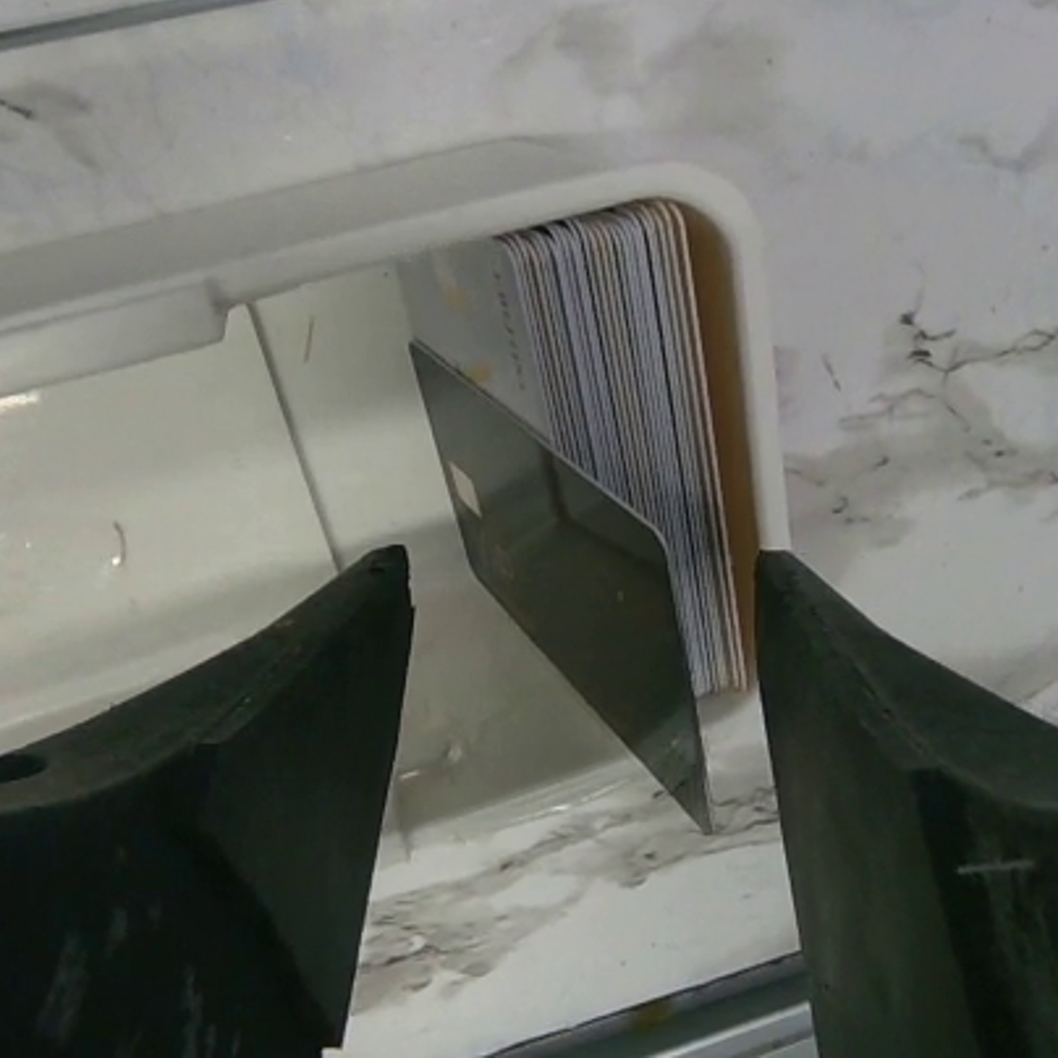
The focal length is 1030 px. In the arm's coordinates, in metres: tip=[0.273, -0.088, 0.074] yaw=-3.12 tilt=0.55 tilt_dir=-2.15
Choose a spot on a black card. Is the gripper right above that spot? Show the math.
Black card: at (574, 566)
Where the gripper would land: (580, 571)
Offset right in the image ~ 0.001 m
Offset up in the image ~ -0.002 m
Image right, in the arm's axes = (cos(yaw), sin(yaw)) = (cos(-3.12), sin(-3.12)) = (-1.000, -0.022)
Image up, in the arm's axes = (-sin(yaw), cos(yaw)) = (0.022, -1.000)
Move = offset right * image right + offset up * image up = 0.001 * (-1.000, -0.022) + (-0.002) * (0.022, -1.000) = (-0.001, 0.002) m
Target = tip + move = (0.273, -0.088) + (-0.001, 0.002) = (0.272, -0.086) m
Distance to move = sqrt((-0.001)**2 + 0.002**2) = 0.002 m
Lined up (within 0.02 m)? 0.002 < 0.02, so yes
